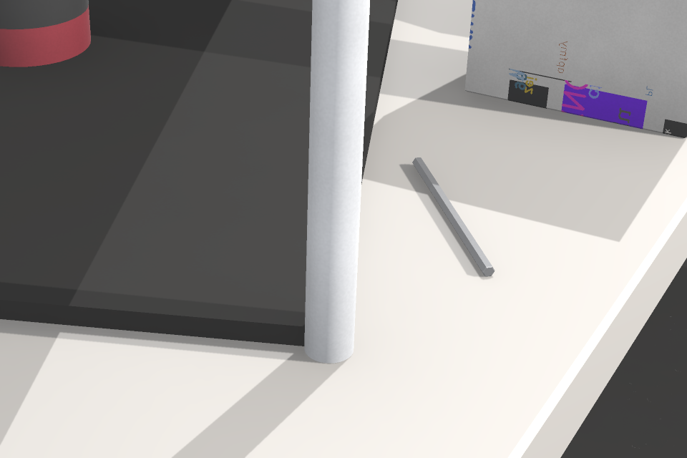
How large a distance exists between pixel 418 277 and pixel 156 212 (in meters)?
0.08

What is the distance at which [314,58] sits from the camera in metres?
0.29

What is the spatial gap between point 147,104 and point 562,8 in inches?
6.00

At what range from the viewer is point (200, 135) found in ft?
1.41

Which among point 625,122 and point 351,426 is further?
point 625,122

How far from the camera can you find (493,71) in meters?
0.48

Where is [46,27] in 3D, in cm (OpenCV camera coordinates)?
(-11.1, -7.5, 47.1)

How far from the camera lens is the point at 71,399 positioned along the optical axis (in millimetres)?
313

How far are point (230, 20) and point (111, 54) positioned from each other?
0.06 meters

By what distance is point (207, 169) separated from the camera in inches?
16.06

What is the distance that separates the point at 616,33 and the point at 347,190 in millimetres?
183

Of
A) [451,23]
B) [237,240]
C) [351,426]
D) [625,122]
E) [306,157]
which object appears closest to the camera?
[351,426]

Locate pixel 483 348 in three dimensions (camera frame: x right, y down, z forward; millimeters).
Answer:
(37, 32, 338)

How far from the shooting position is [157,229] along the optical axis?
374 mm

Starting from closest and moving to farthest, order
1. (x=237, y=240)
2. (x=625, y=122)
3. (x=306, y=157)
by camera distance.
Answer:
(x=237, y=240) < (x=306, y=157) < (x=625, y=122)

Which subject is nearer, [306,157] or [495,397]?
[495,397]

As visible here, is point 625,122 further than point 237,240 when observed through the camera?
Yes

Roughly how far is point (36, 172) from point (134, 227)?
4.9 cm

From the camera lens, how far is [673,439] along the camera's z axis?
1372mm

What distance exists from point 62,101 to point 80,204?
76 millimetres

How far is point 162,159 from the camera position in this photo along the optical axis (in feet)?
1.36

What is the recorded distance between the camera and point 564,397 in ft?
1.08

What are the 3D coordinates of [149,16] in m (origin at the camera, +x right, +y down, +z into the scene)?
(-0.080, -0.088, 0.525)
